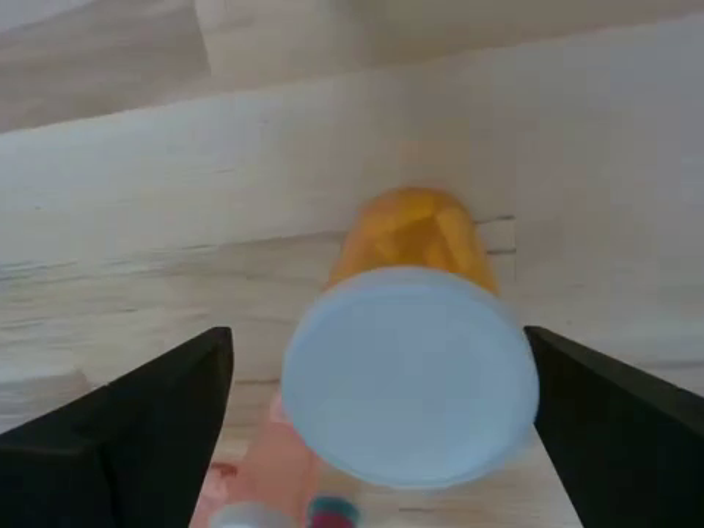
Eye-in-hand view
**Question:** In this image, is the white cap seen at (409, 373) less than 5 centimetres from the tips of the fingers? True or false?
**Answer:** true

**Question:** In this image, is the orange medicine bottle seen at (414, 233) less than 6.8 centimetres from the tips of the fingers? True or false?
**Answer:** true

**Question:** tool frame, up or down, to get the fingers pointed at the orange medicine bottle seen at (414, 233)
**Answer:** up

